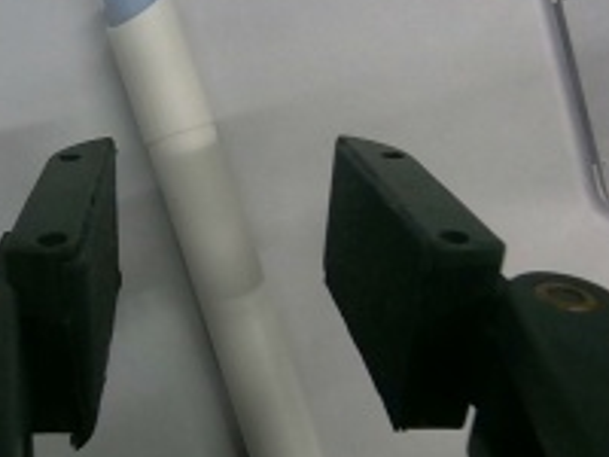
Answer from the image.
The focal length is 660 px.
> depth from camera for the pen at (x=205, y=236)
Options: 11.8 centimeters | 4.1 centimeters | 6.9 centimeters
11.8 centimeters
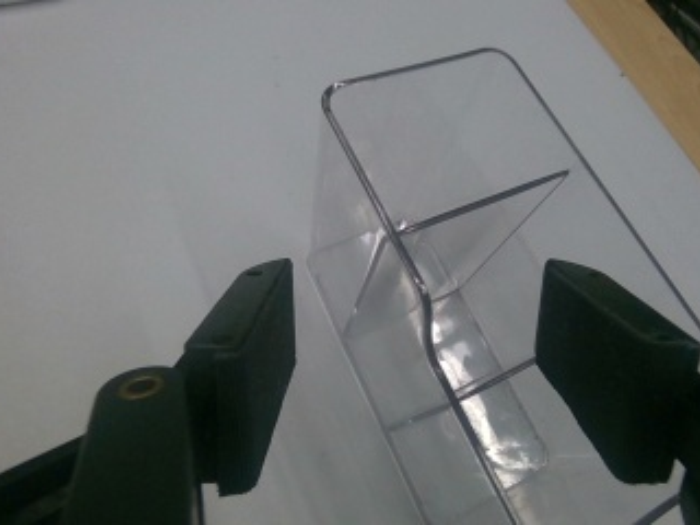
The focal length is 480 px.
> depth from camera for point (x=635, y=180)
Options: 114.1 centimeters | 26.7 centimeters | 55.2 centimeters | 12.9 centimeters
26.7 centimeters
